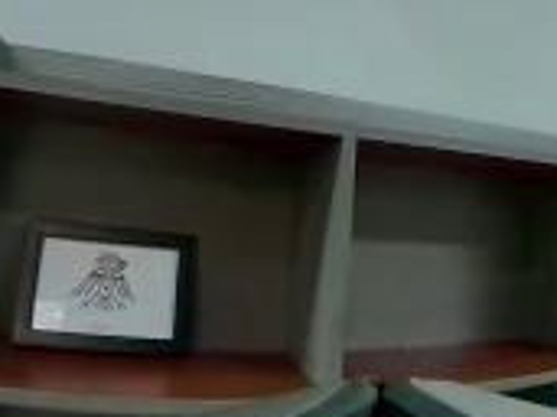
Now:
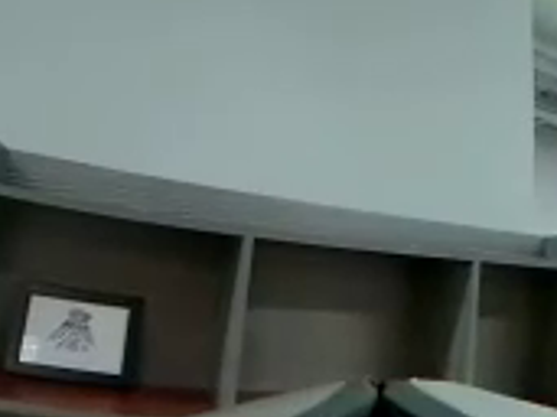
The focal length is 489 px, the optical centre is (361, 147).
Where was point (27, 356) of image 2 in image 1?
[43, 322]
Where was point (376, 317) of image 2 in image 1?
[480, 251]
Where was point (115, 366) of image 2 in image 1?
[163, 328]
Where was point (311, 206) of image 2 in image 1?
[403, 111]
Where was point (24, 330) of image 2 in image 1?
[36, 287]
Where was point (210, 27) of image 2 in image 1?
out of view
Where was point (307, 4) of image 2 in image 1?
out of view
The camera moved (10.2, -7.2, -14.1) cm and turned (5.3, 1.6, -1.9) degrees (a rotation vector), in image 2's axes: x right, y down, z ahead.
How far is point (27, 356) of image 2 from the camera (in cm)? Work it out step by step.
In image 1: (43, 322)
Lens distortion: too large to triangulate
Depth by eye ≈ 47.4 cm
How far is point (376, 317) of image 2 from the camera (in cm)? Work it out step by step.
In image 1: (480, 251)
Lens distortion: too large to triangulate
Depth by eye ≈ 70.0 cm
